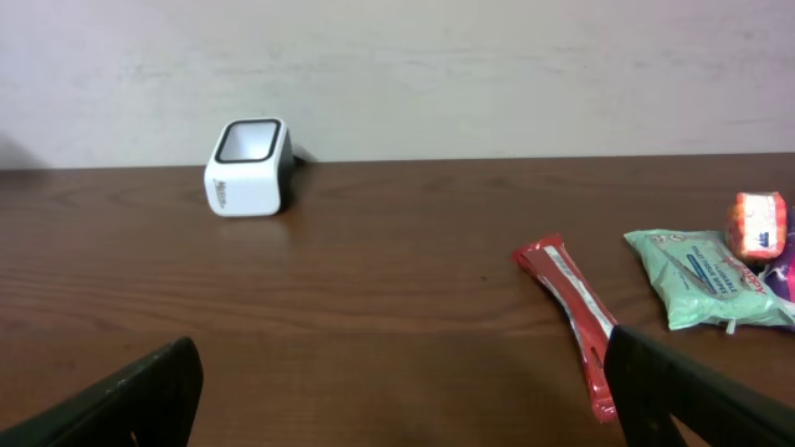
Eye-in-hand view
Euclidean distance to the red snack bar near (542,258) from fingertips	312 mm
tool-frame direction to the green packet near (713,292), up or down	down
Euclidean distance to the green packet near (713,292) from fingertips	335 mm
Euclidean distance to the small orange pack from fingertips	387 mm
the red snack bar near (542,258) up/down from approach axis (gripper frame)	down by 115 mm
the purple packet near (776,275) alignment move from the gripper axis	right by 294 mm, down by 94 mm
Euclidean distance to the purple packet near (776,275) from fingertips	364 mm
